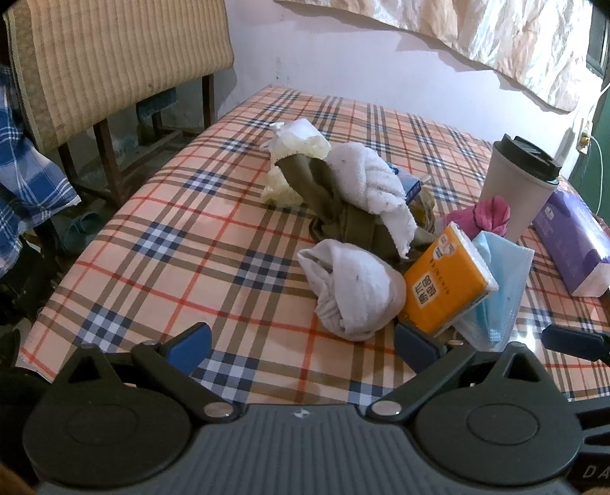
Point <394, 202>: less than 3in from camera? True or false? False
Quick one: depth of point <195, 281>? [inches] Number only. 8.4
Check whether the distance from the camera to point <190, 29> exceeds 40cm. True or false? True
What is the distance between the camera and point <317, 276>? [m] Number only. 0.193
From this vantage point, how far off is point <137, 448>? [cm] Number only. 4.1
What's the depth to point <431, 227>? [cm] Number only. 27.0
